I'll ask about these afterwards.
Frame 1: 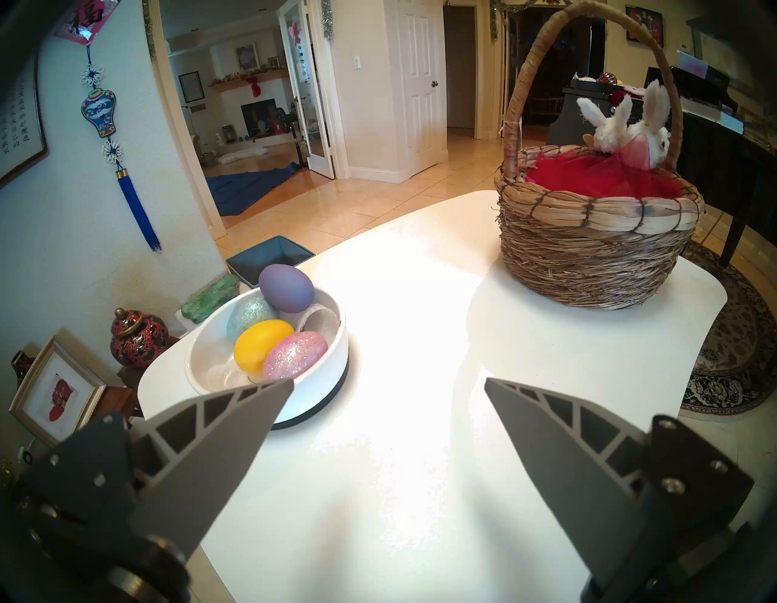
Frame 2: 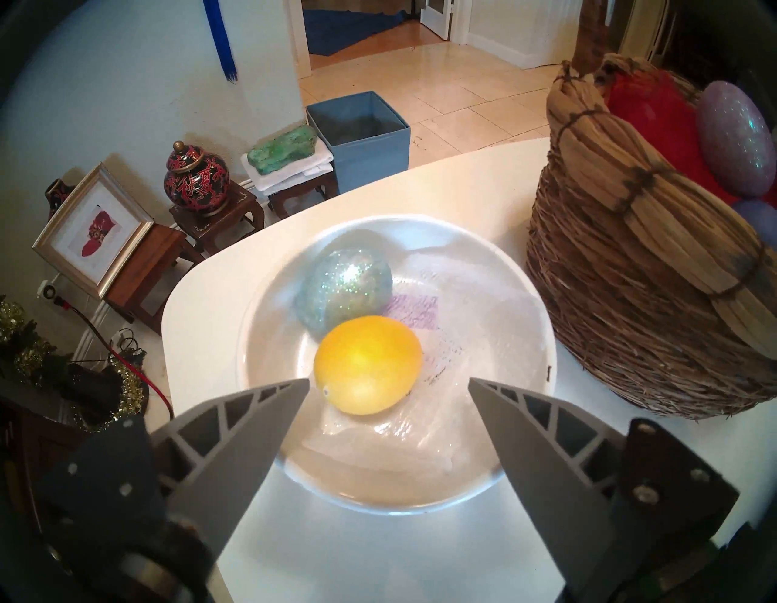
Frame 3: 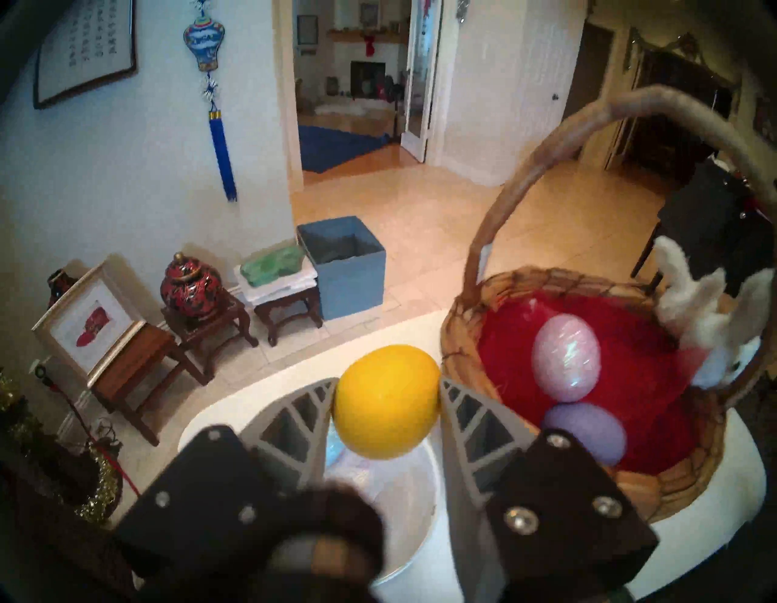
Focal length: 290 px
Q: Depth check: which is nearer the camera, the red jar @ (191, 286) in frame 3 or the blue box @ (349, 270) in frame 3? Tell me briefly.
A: Going with the red jar.
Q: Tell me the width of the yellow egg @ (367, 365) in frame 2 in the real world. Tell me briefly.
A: I'd say 45 millimetres.
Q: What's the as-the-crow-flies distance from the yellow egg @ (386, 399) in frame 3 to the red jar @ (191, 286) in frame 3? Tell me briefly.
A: I get 1073 millimetres.
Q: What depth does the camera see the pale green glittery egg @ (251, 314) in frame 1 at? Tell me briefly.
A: Its depth is about 259 millimetres.
